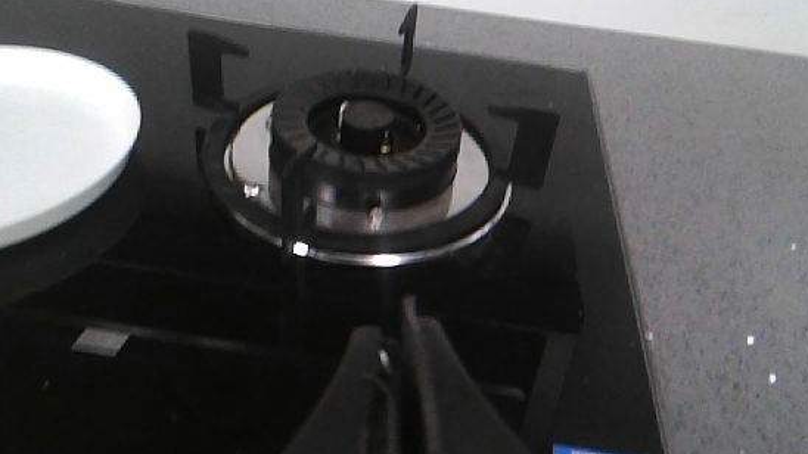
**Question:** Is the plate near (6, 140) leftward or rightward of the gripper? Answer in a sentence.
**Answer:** In the photo, the plate near (6, 140) is found to the left of the gripper.

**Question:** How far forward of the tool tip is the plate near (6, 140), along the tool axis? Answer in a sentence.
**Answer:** Measured along the approach axis, the fingertips are short of the plate near (6, 140) by 298 millimeters.

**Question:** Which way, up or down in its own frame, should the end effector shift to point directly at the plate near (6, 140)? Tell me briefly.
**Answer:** Shift down.

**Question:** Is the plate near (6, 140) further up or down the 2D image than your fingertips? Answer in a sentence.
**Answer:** The plate near (6, 140) is further up in the 2D image.

